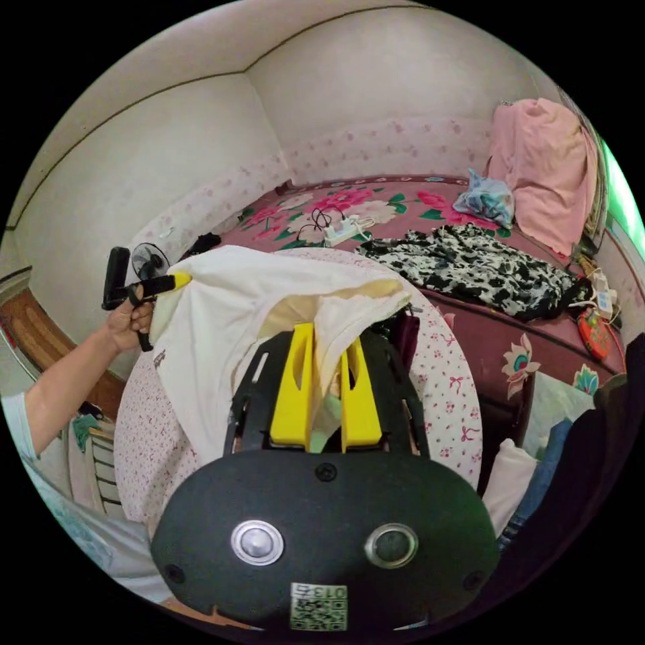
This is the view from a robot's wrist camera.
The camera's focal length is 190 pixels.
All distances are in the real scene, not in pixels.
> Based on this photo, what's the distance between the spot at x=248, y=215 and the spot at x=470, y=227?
196.1 cm.
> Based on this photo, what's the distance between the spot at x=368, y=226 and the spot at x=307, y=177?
168.6 cm.
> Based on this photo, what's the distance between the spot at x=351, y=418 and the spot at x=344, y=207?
119.1 cm.
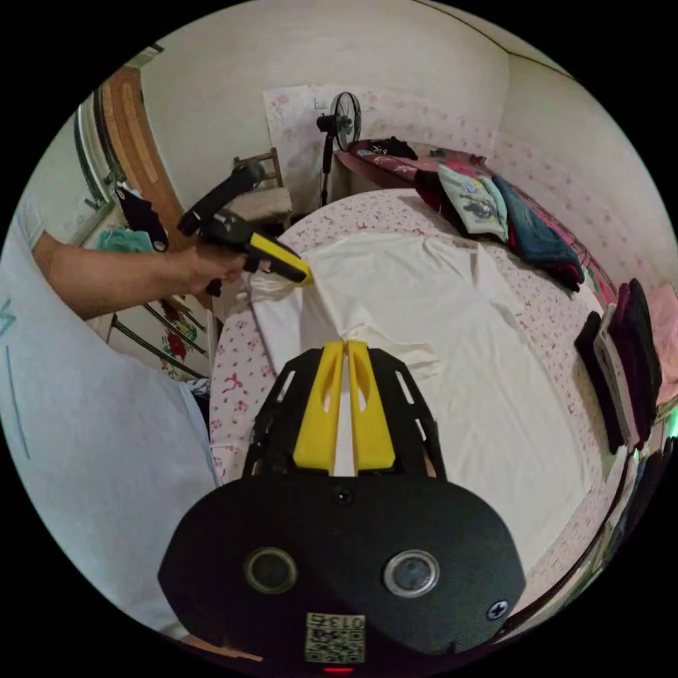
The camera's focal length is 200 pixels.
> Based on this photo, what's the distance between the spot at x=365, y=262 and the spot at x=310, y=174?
130.4 cm.
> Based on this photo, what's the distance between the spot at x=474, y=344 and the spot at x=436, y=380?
9.1 cm.
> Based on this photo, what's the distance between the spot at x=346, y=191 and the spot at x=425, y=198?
118.5 cm.
